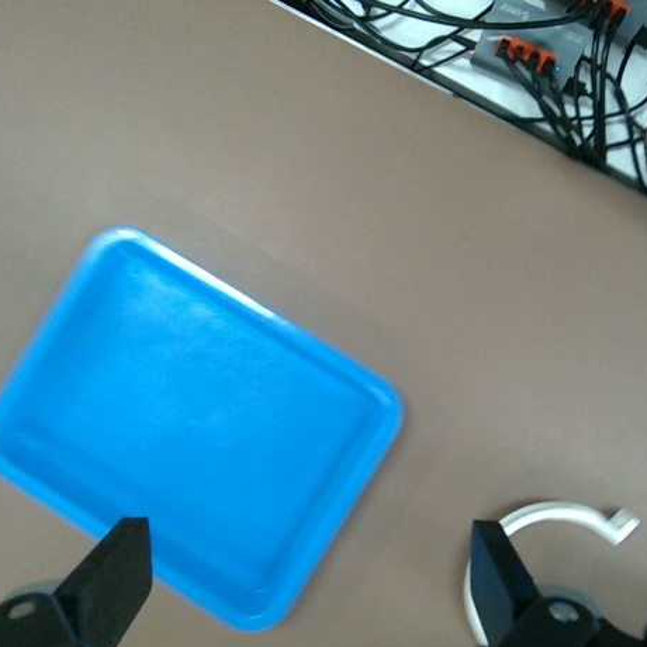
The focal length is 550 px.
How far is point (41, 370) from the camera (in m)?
0.519
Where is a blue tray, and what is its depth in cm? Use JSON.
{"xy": [163, 400], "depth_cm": 52.9}
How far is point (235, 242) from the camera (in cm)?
53.1
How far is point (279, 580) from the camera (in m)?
0.501
